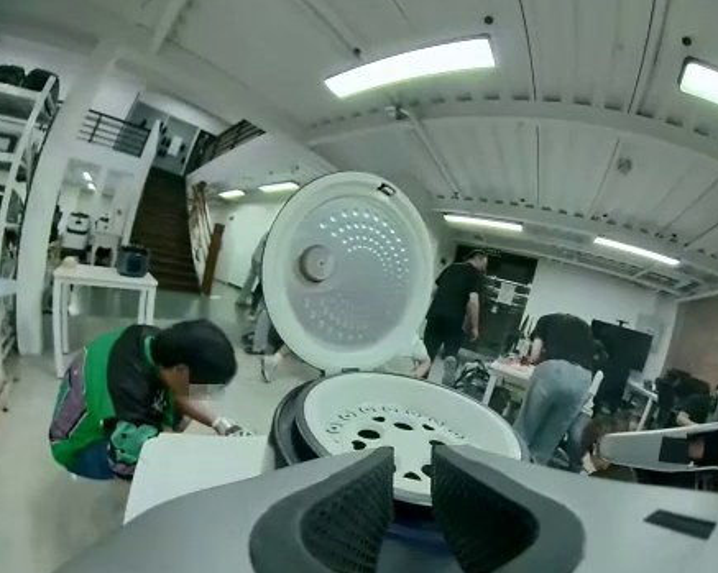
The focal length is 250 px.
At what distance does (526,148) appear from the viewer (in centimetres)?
202.9

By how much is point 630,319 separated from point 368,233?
17.211 ft

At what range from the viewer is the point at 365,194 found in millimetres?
325

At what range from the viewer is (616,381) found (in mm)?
2566

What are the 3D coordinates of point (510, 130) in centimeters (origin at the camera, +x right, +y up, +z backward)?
(133.3, 154.6, -192.1)

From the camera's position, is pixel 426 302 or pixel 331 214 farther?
pixel 426 302

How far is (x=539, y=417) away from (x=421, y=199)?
11.424ft

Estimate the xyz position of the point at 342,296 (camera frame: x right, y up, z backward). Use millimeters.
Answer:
(-22, -13, -327)

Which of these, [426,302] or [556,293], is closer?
[426,302]

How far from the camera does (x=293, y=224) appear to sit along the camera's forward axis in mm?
273

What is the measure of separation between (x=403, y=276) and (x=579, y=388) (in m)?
1.26

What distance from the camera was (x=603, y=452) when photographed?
105 millimetres

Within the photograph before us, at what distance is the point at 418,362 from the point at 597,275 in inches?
161.23

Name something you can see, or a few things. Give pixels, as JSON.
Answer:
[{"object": "tray", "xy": [409, 429]}]

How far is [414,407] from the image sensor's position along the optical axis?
28.1cm

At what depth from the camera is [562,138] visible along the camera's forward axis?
5.409ft

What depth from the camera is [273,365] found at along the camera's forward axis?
261.6cm

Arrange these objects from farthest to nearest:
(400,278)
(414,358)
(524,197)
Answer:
(524,197), (414,358), (400,278)
